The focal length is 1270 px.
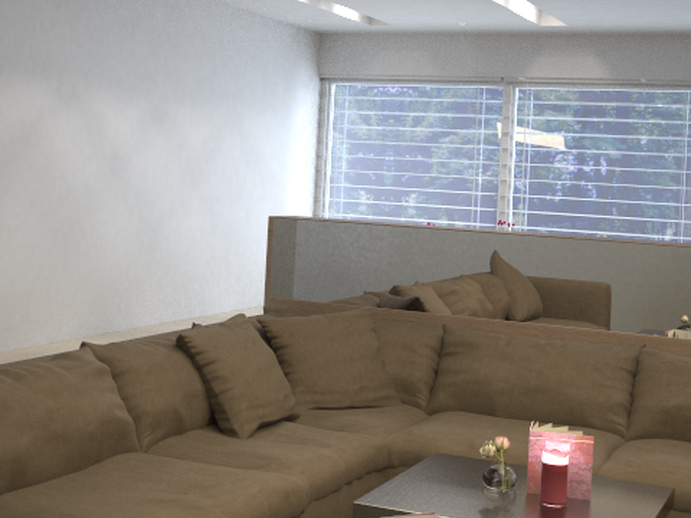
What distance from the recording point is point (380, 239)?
4920mm

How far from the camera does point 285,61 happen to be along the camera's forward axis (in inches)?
442

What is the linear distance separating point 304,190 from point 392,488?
8671mm

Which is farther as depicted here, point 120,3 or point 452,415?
point 120,3

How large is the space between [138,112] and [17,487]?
20.2ft

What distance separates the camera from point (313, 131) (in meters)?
11.9

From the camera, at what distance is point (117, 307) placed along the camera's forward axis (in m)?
8.91

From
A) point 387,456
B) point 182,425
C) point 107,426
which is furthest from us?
point 387,456

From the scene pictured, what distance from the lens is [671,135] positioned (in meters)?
11.0

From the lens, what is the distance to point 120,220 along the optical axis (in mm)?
8848

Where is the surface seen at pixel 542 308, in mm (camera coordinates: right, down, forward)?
(709, 175, 4706)

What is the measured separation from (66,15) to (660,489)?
5.69m

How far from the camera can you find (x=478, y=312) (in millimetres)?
4791

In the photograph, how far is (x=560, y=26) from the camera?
10.6 metres

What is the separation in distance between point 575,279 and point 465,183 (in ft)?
23.1

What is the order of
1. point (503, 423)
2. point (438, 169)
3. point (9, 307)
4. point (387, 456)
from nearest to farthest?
point (387, 456) < point (503, 423) < point (9, 307) < point (438, 169)

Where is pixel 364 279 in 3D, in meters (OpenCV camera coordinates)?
(0.07, 0.08, 4.95)

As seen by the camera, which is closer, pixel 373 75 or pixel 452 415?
pixel 452 415

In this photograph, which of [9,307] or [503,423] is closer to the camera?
[503,423]

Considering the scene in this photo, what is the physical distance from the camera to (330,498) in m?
3.66

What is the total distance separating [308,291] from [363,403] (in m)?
0.77

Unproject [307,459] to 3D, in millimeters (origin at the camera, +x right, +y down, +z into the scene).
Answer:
(-109, 556, 3608)

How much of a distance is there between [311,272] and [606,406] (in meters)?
1.30
